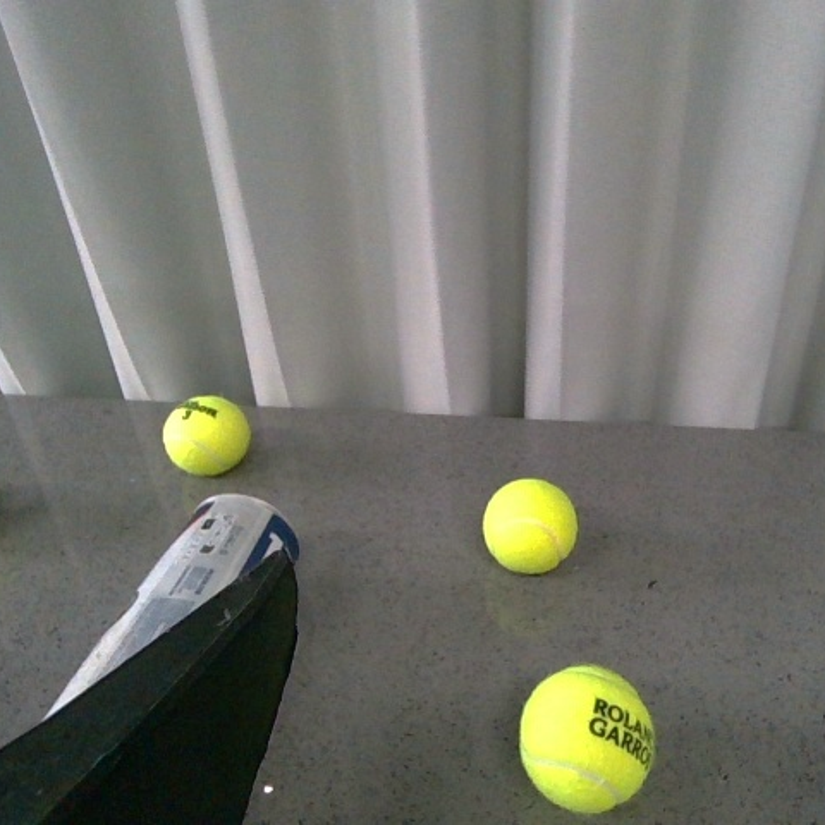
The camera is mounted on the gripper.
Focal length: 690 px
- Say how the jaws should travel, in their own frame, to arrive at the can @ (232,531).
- 18.4 cm left, 20.2 cm down and 25.6 cm forward
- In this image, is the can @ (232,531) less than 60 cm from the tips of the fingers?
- yes
